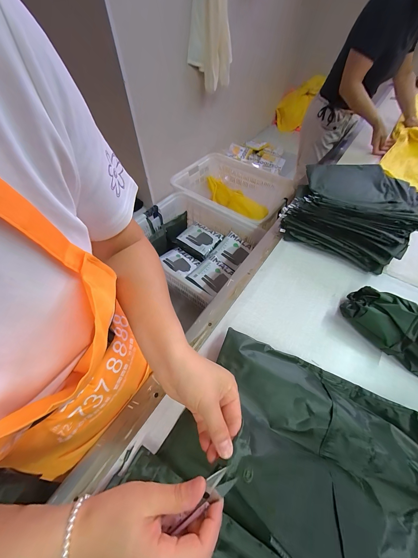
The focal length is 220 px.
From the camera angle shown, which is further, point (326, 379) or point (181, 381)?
point (326, 379)

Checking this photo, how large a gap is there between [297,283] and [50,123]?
1.868 ft

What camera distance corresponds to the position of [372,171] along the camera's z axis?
0.798 metres

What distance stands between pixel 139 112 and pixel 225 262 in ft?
3.487

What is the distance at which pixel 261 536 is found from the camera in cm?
31.2

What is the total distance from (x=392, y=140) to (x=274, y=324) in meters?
1.034

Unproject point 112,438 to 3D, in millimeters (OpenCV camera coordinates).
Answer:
(-170, 279, 385)

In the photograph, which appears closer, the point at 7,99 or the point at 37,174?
the point at 7,99

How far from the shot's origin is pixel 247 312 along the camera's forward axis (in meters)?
0.537

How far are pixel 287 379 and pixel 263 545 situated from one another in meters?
0.221

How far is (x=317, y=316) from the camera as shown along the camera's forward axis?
529mm

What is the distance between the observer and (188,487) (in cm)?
20.2

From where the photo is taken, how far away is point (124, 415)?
407 mm

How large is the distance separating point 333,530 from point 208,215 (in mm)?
1398

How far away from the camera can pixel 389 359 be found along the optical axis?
1.527ft

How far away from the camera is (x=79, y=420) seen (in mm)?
314

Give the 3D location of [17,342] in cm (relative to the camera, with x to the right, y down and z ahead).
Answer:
(-15.7, 5.2, 18.1)

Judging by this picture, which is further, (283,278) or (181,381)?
(283,278)

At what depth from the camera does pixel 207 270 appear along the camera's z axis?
1.247 metres

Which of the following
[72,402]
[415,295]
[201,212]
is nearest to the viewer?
[72,402]

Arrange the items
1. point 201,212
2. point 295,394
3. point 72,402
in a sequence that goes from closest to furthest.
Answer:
point 72,402 → point 295,394 → point 201,212

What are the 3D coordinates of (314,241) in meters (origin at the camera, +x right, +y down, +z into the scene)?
(0.309, -0.110, 0.644)

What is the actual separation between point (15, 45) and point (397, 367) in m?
0.686
